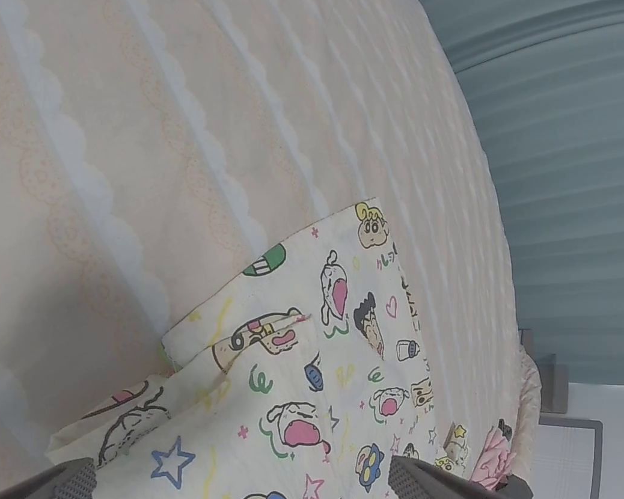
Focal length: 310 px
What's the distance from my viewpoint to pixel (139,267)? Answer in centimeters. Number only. 12.9
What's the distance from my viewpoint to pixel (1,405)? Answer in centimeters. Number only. 6.9
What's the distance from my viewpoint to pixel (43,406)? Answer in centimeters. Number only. 8.2
